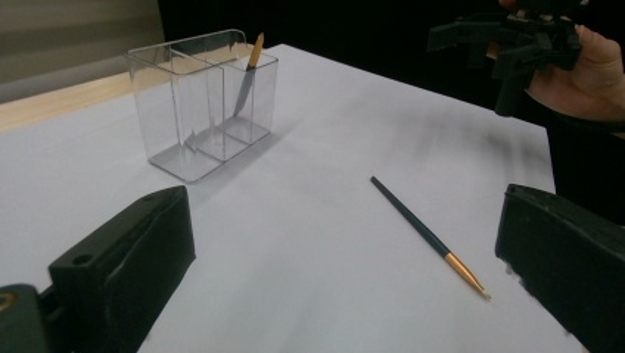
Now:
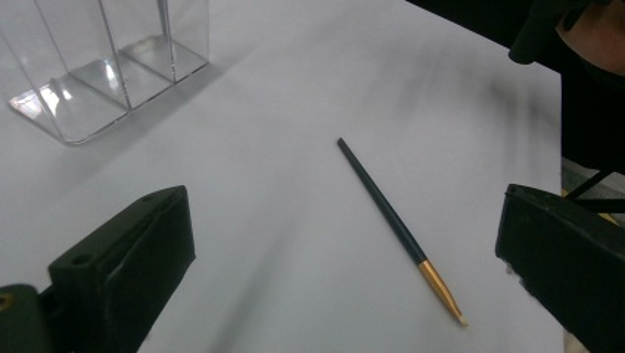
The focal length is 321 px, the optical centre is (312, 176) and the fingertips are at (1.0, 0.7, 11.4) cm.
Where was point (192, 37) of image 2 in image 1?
[260, 116]
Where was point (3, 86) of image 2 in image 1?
[147, 149]
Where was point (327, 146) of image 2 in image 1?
[363, 182]
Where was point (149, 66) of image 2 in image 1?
[232, 135]
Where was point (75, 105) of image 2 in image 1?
[191, 158]
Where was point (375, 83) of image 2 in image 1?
[394, 140]
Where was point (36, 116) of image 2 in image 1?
[166, 166]
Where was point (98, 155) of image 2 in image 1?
[206, 189]
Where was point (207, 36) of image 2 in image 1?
[271, 115]
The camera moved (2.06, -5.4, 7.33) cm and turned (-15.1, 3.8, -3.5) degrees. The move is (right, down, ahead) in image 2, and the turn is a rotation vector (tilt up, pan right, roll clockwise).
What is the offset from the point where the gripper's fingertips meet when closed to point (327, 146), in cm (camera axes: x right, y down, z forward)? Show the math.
In image 1: (363, 182)
Lens distortion: small
With the camera's turn undone = (363, 182) rotated by (15.1, -3.8, 3.5) degrees = (345, 99)
Parallax in y = 99 - 146 = -47 px
Pixels from centre = 99 - 176 = -77 px
Depth = (focal length * move down - pixels from centre * move ahead) / parallax = (321 * (-5.4) - (-77) * 7.33) / (-47) = (-1733.4 - (-564.41)) / (-47) = -1168.99 / (-47) = 24.9 cm
Right of the camera = (x - centre x) * depth / focal length = (327 - 312) * 24.9 / 321 = 1.2 cm
Down from the camera = (y - centre y) * depth / focal length = (146 - 176) * 24.9 / 321 = -2.3 cm
From the fingertips = (right, down, depth) - fingertips = (1.2, -2.3, 24.9) - (1.0, 0.7, 11.4) = (0.2, -3.0, 13.5) cm
If I closed now, would that point be between the fingertips? no
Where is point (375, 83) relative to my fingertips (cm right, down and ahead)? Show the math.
In image 1: (394, 140)
Lens distortion: small
With the camera's turn undone = (394, 140) rotated by (15.1, -3.8, 3.5) degrees = (381, 56)
Parallax in y = 56 - 83 = -27 px
Pixels from centre = 56 - 176 = -120 px
Depth = (focal length * move down - pixels from centre * move ahead) / parallax = (321 * (-5.4) - (-120) * 7.33) / (-27) = (-1733.4 - (-879.6)) / (-27) = -853.8 / (-27) = 31.6 cm
Right of the camera = (x - centre x) * depth / focal length = (375 - 312) * 31.6 / 321 = 6.2 cm
Down from the camera = (y - centre y) * depth / focal length = (83 - 176) * 31.6 / 321 = -9.2 cm
From the fingertips = (right, down, depth) - fingertips = (6.2, -9.2, 31.6) - (1.0, 0.7, 11.4) = (5.2, -9.9, 20.2) cm
If I closed now, would that point be between the fingertips? no
